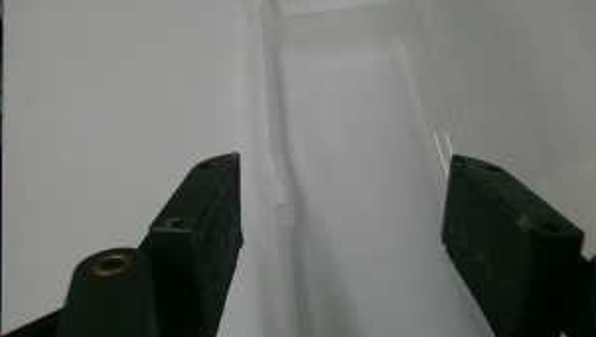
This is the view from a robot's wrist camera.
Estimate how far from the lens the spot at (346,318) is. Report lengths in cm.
Roughly 15.6 cm.

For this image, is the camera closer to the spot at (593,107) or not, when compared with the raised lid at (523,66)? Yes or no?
yes

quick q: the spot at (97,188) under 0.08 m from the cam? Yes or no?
no

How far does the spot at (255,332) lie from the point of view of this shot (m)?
The depth is 0.157 m.

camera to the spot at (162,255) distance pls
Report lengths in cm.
Somewhere near 7.1 cm.

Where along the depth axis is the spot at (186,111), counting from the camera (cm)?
The spot at (186,111) sits about 20.5 cm away.

